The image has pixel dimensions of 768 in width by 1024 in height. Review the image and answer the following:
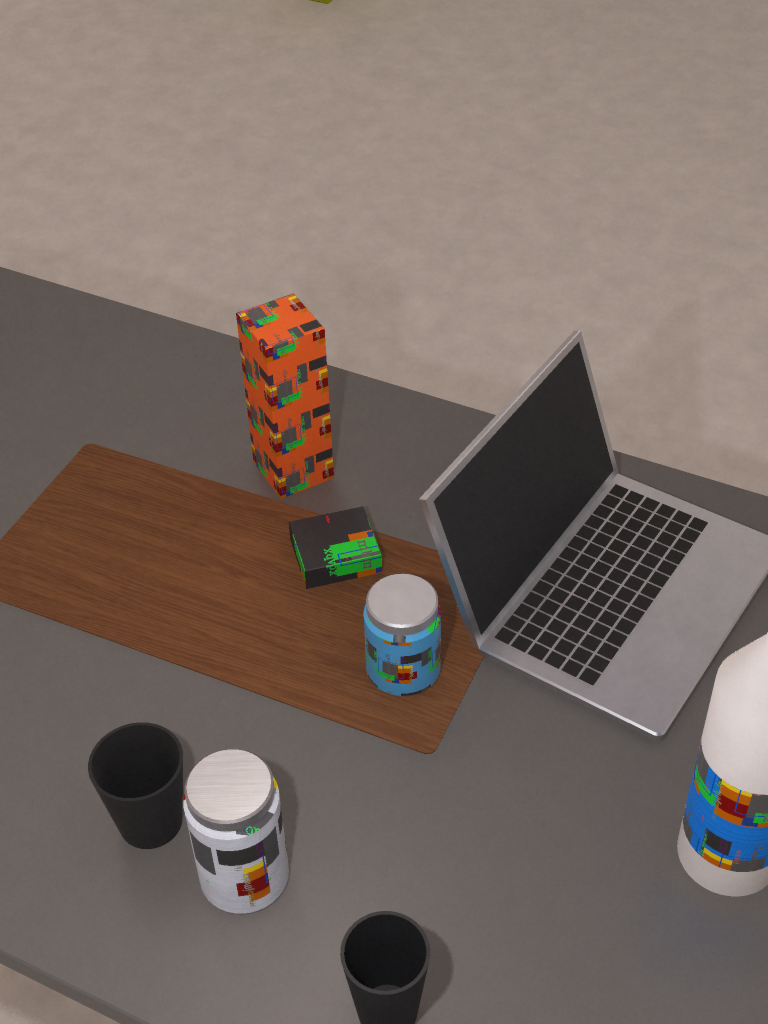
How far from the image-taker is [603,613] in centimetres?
141.8

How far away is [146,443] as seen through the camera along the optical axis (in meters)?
1.637

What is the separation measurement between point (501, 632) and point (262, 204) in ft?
7.103

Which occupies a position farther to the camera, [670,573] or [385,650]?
[670,573]

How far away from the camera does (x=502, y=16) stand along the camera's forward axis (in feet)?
13.193

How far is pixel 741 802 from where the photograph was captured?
1.111m

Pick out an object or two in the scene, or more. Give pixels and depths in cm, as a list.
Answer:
- jar (402, 634): 129.7 cm

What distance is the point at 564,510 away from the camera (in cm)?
148.5

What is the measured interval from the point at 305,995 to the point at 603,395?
1.860 meters

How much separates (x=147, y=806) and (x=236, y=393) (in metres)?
0.645

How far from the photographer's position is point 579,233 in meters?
3.234

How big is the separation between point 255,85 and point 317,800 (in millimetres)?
2867

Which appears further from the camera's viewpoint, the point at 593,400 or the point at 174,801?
the point at 593,400

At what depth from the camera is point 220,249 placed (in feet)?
10.559

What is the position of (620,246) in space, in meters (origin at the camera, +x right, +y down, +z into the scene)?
(0.540, -0.606, 3.194)

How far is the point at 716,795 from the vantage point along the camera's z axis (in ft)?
3.692

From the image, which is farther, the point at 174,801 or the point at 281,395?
the point at 281,395

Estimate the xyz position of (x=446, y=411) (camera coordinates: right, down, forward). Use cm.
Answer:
(7.4, -12.0, 166.6)
